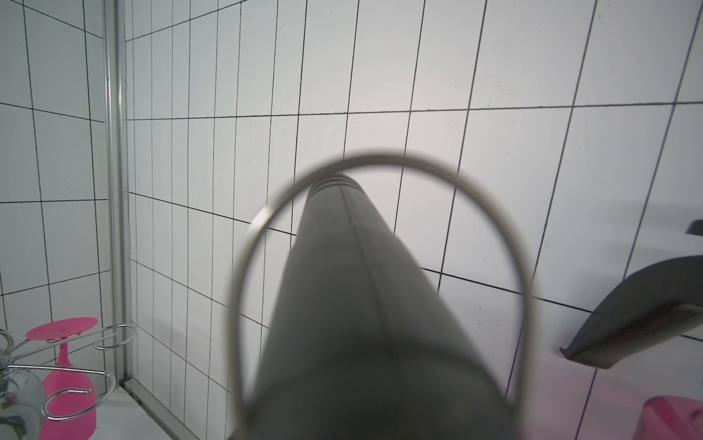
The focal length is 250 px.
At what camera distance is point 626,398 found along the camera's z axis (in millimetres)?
210

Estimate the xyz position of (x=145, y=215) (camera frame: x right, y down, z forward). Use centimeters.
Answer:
(-47.0, -1.1, 59.0)

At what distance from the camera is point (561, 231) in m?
0.218

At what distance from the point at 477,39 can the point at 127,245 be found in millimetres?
830

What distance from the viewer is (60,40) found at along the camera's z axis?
0.499 metres

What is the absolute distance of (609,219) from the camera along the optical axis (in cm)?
20.2

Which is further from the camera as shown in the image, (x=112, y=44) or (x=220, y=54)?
(x=112, y=44)

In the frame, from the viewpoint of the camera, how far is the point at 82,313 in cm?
59.9

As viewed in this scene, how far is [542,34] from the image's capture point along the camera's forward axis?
211 millimetres

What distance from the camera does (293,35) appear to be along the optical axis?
0.338 metres

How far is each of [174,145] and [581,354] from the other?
0.662 metres

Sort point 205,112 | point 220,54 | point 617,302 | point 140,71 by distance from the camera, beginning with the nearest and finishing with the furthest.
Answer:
1. point 617,302
2. point 220,54
3. point 205,112
4. point 140,71

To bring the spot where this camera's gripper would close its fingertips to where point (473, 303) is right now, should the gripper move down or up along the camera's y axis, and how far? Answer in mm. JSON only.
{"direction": "down", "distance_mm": 31}

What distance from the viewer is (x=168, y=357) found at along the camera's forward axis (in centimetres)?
59.1

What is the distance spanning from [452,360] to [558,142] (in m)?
0.223

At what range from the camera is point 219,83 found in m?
0.421

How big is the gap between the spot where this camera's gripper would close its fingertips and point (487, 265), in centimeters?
21.4

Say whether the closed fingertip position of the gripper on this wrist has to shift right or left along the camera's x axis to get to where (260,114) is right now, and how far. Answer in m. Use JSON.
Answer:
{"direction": "left", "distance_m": 0.125}

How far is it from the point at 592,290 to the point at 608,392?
8.5cm

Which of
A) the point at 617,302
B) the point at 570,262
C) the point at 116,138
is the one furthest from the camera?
the point at 116,138

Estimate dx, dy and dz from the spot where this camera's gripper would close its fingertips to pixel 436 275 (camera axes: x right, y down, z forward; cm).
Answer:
(10.6, 0.7, 18.0)

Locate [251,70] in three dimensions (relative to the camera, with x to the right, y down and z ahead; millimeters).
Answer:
(-140, -217, 382)

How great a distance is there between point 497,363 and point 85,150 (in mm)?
855

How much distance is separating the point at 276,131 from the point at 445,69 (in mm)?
237

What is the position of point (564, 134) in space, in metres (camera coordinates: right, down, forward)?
(0.192, -0.069, 0.211)

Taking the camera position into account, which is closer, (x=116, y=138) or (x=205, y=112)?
(x=205, y=112)
